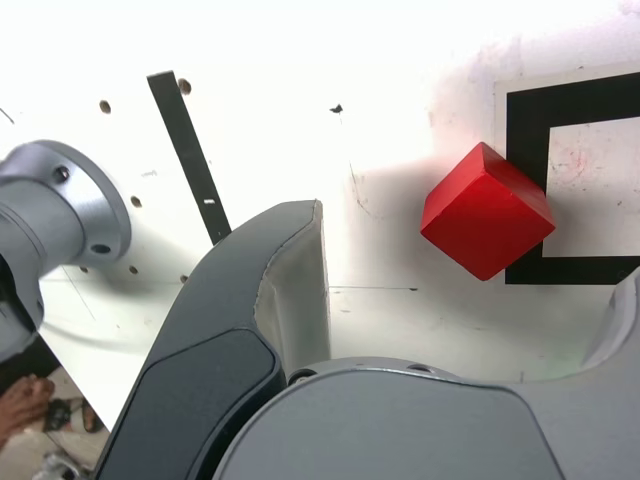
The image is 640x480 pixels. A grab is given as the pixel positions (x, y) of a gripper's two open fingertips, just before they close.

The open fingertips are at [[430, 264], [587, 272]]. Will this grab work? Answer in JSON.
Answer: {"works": false, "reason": "slips"}

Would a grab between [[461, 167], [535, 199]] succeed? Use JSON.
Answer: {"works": false, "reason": "too_narrow"}

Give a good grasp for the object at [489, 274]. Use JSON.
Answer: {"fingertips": [[396, 203], [581, 204]]}

